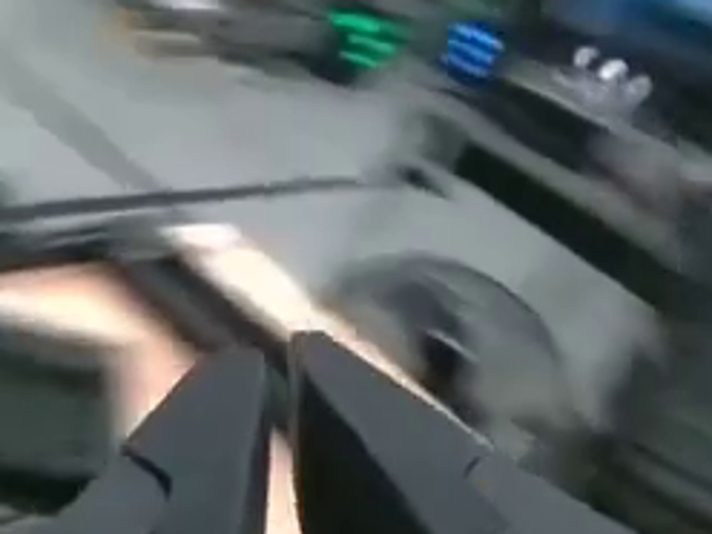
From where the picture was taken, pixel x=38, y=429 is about 248 mm away.
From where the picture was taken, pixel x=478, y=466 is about 75 mm away.
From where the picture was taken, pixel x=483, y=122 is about 1072 mm away.
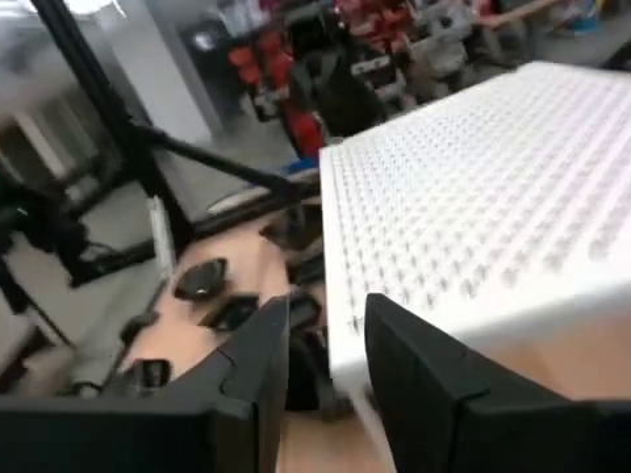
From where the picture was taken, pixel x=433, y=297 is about 191 mm away.
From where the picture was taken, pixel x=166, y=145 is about 713 mm away.
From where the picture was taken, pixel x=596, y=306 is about 157 mm away.
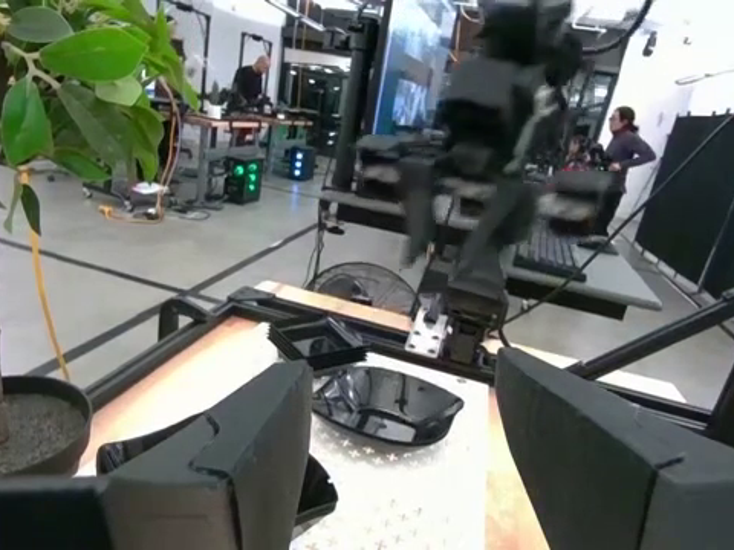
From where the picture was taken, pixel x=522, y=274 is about 1106 mm away.
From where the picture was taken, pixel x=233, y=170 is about 5547 mm away.
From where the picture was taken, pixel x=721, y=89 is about 5135 mm away.
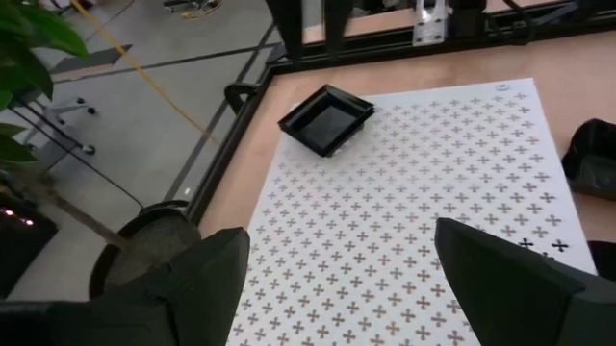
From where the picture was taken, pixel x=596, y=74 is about 404 mm away.
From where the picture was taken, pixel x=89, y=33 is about 4319 mm away.
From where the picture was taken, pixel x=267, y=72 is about 638 mm away.
